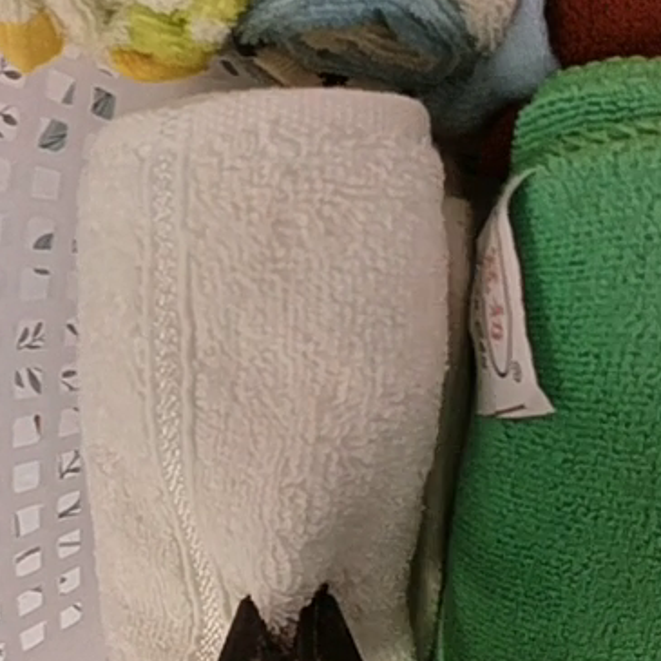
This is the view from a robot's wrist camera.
Operator: Horizontally in the photo, is the path from the white label at x=506, y=317 to the cream towel at x=261, y=326 to the right or to the left?
Robot: left
Operator: Should the gripper go up or down in the frame to approach the cream towel at x=261, y=326?
Robot: up
